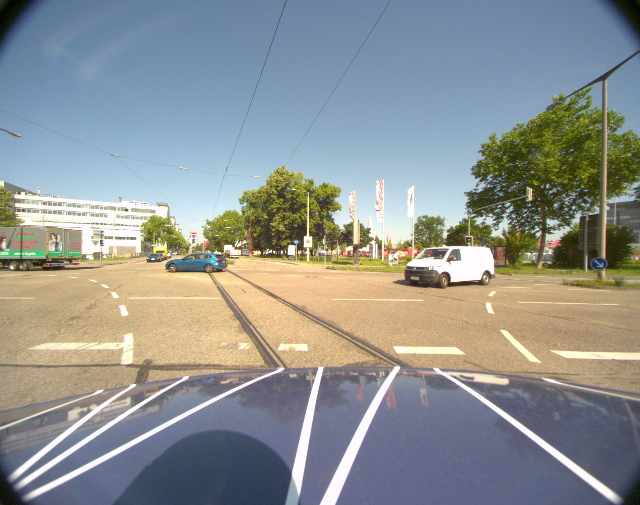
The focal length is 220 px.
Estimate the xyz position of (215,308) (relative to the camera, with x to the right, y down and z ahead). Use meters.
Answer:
(-3.11, 1.58, 6.62)

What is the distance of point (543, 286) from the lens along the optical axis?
12454 mm

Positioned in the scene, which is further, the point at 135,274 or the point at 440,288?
the point at 135,274

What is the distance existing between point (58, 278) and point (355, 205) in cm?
3311

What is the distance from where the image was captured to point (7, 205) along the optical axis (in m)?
38.1

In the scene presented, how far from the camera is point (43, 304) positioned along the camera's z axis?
7.13 metres

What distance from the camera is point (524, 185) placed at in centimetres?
2139

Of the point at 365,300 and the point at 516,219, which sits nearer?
the point at 365,300

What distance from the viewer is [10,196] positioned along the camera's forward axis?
129 ft

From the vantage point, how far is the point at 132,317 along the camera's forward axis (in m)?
5.72

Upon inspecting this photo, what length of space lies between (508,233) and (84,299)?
3709cm

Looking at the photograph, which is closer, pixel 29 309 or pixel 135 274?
pixel 29 309

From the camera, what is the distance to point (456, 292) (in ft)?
34.1

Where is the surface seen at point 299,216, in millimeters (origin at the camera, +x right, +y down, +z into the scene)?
(-4965, -8642, 50207)

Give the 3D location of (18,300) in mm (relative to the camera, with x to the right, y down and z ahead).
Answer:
(-10202, 1547, 7563)

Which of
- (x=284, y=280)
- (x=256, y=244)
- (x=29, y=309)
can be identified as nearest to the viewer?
(x=29, y=309)

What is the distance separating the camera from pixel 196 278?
545 inches

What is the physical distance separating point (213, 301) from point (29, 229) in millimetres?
23722

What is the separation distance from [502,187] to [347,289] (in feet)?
62.3

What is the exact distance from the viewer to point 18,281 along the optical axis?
11976mm

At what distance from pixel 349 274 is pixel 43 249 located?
82.9 feet

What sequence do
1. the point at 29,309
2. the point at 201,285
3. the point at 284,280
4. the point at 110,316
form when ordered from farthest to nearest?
the point at 284,280, the point at 201,285, the point at 29,309, the point at 110,316

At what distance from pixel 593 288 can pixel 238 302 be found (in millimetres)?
15509
